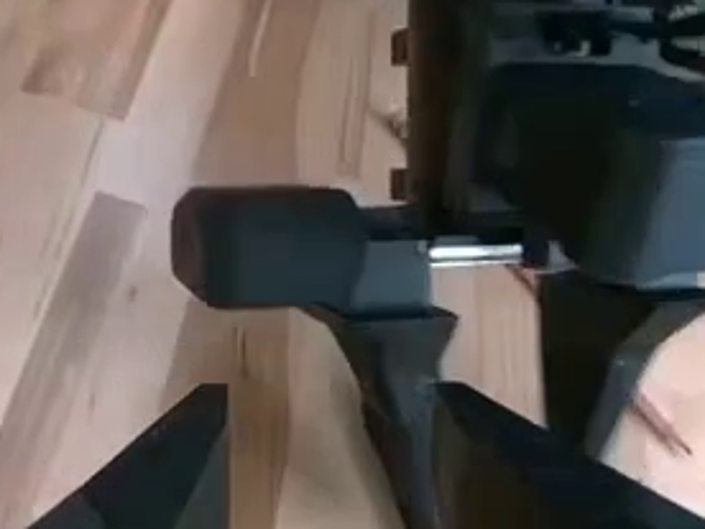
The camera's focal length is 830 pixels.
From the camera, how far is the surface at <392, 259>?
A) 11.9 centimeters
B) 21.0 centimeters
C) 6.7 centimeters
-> B
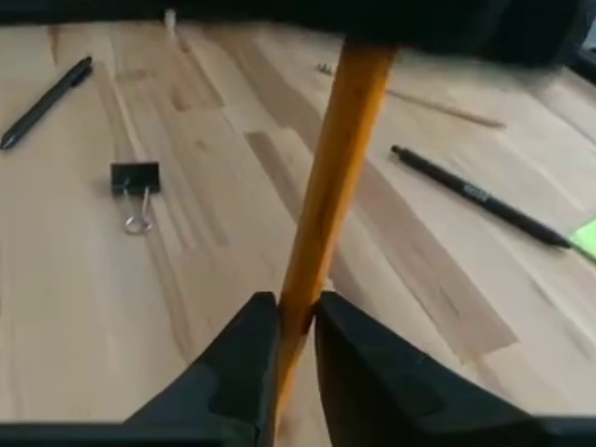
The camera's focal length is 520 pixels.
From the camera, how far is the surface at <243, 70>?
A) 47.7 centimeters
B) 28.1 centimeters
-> A
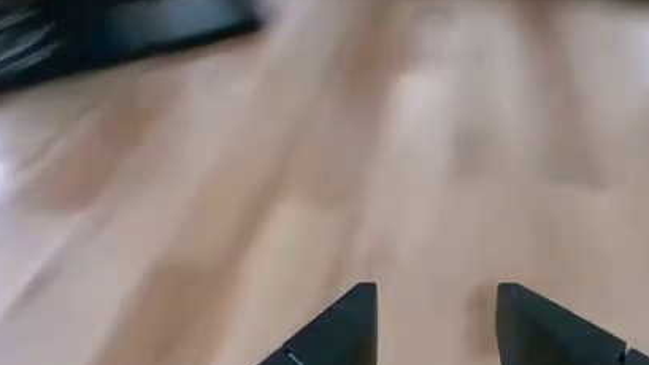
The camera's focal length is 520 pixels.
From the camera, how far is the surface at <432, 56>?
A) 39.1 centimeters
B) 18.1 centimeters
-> A
